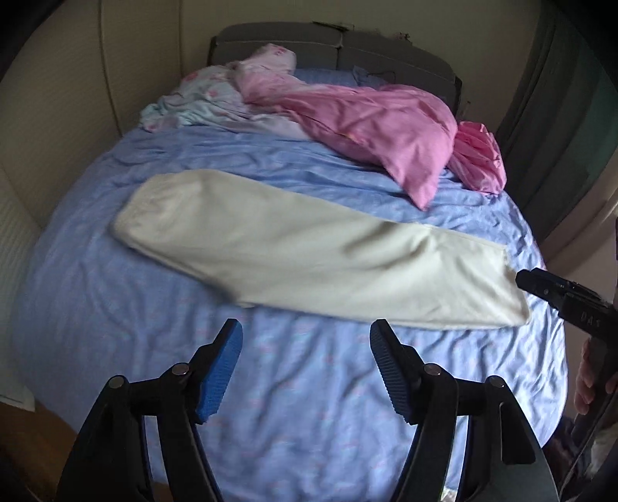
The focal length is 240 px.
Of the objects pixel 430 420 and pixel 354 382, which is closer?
pixel 430 420

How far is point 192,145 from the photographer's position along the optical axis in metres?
0.56

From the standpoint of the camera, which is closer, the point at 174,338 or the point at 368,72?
the point at 174,338

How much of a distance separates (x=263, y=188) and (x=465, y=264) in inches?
19.01

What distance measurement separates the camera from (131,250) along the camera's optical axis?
1.271ft

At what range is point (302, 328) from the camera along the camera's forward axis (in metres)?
0.36

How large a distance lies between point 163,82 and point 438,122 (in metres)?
2.03

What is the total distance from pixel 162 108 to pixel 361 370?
1190mm

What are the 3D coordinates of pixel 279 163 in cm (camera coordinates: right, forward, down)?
(-6.2, 53.1, -23.4)

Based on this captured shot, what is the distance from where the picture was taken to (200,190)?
1.462 feet

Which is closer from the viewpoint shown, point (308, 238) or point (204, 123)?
point (308, 238)

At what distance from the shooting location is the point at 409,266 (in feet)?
1.43

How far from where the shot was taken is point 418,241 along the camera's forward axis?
0.47 meters

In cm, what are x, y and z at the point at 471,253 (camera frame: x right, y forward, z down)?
(40.7, 47.9, -2.0)

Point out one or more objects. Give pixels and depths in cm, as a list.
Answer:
- cream pants (309, 251): 41.9 cm

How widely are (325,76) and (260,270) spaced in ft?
4.46

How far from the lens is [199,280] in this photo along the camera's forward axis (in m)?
0.37

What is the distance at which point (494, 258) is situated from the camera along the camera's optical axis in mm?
476
